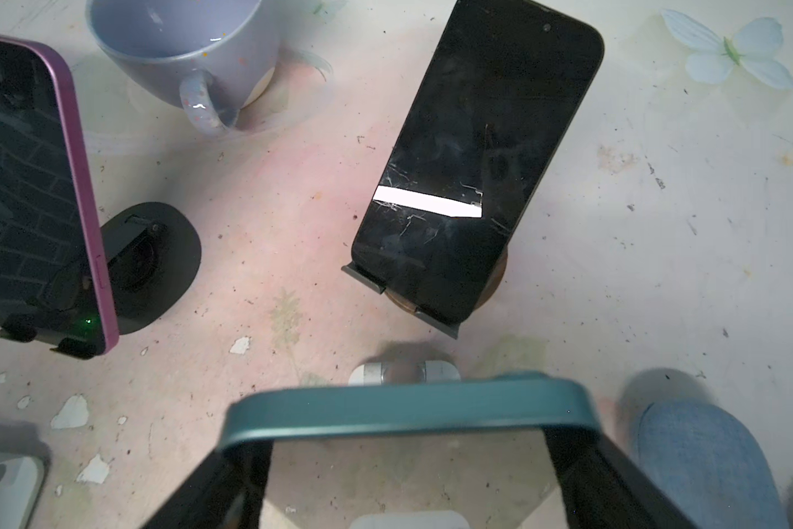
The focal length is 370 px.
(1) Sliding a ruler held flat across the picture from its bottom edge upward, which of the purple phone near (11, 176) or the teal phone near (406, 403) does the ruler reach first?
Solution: the teal phone
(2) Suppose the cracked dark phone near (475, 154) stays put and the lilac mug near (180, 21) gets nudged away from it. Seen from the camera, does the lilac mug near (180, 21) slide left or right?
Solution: left
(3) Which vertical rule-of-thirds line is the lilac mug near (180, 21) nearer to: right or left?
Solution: left
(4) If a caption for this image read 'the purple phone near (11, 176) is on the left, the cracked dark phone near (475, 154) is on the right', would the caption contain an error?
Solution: no
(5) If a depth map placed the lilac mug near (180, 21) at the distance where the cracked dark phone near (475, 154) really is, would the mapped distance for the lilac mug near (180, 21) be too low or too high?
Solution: too low
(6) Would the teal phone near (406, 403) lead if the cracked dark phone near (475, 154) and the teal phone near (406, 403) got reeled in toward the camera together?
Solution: yes
